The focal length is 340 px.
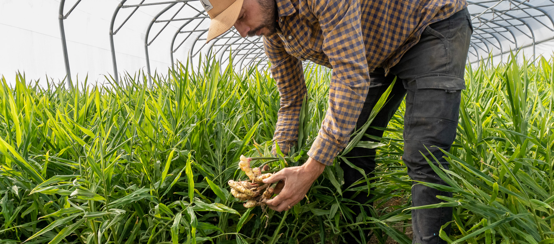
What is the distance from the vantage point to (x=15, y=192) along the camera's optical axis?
699 millimetres

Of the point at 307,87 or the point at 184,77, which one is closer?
the point at 184,77

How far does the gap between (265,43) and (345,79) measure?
1.35ft

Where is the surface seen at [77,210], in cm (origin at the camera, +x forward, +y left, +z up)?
(64, 37, -16)

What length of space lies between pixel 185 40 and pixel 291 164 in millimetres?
10785

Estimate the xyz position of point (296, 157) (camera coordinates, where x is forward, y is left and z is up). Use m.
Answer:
(0.83, -0.05, -0.08)

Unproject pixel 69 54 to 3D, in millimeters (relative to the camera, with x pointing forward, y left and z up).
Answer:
(7121, 4281, 1400)

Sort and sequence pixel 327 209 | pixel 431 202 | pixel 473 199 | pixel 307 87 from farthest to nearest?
pixel 307 87 → pixel 327 209 → pixel 431 202 → pixel 473 199

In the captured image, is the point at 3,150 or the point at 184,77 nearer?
the point at 3,150

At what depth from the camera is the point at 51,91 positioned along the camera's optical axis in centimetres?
175

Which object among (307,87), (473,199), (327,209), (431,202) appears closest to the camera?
(473,199)

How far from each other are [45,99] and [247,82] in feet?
2.31

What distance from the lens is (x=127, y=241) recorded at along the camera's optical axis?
725 millimetres

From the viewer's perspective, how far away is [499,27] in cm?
1266

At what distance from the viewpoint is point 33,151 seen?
0.88 metres

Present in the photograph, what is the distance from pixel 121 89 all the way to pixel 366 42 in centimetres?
107

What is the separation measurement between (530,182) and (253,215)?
23.3 inches

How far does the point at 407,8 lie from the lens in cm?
84

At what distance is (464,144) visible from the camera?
2.92 ft

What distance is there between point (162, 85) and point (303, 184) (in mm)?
1079

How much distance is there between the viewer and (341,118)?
0.74 meters

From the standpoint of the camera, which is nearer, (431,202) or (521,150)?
(521,150)

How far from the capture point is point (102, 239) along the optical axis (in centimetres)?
70
